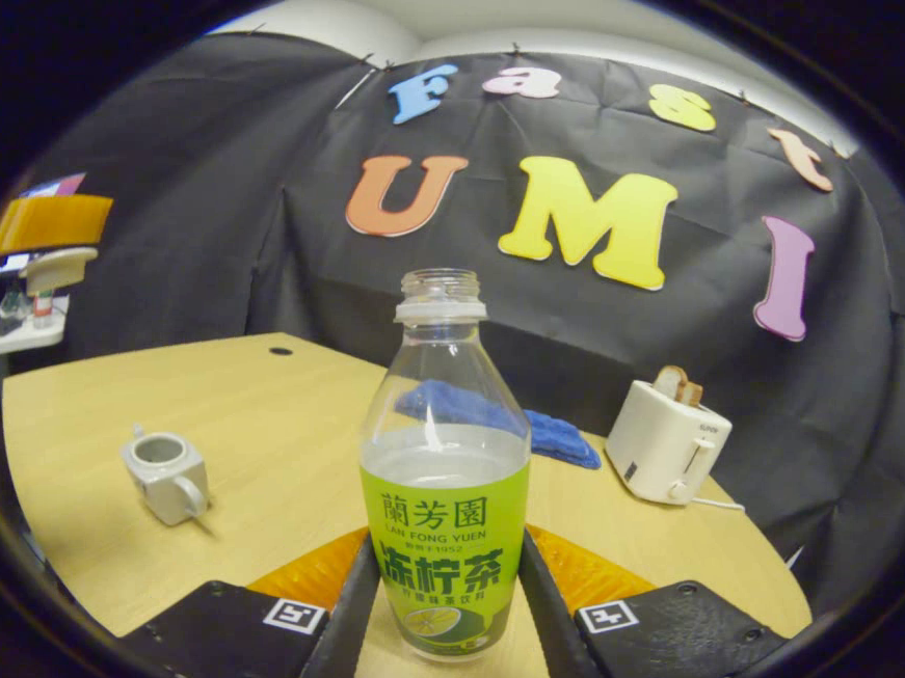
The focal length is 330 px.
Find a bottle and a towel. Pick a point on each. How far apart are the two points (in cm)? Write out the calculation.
Bottle: at (444, 448), depth ≈ 9.8 cm
Towel: at (457, 406), depth ≈ 10.3 cm
Difference in the image plane ≈ 1.4 cm
Depth difference = 10.3 − 9.8 = 0.5 cm
Total distance = √(difference in the image plane² + depth difference²) = √(1.4² + 0.5²) = 1.5 cm
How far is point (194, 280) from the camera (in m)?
0.751
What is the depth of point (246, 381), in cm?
52.0
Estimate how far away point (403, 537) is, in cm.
9.8
